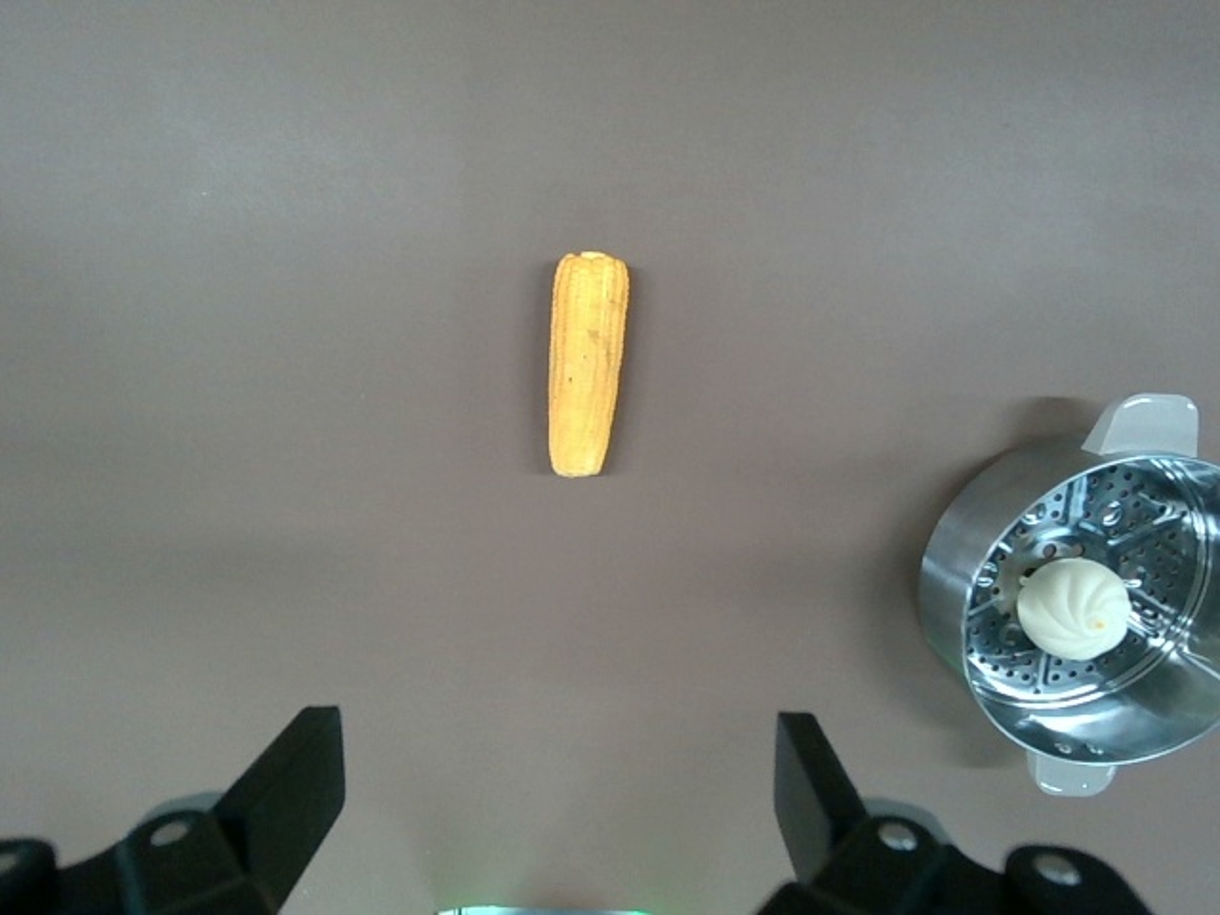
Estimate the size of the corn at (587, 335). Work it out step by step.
Actual size ≈ 15.3 cm
Edges: (576, 474), (594, 252)
Size in the image = √((594 − 576)² + (474 − 252)²) = 223 px
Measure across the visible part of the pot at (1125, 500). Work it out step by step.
Actual size ≈ 26.1 cm
Edges: (1026, 448), (1169, 752)
Size in the image = √((1169 − 1026)² + (752 − 448)²) = 336 px
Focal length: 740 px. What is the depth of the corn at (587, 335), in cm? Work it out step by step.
Depth = focal length × actual size ÷ size in the image = 740 × 15.3 ÷ 223 = 50.8 cm
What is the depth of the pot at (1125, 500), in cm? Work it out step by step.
Depth = focal length × actual size ÷ size in the image = 740 × 26.1 ÷ 336 = 57.5 cm
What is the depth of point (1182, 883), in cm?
67.3
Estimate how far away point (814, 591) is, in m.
0.596
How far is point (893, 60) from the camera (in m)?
0.501
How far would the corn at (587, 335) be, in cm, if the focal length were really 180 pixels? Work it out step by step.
Depth = focal length × actual size ÷ size in the image = 180 × 15.3 ÷ 223 = 12.3 cm
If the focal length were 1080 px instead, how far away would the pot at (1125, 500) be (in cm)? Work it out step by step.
Depth = focal length × actual size ÷ size in the image = 1080 × 26.1 ÷ 336 = 83.9 cm
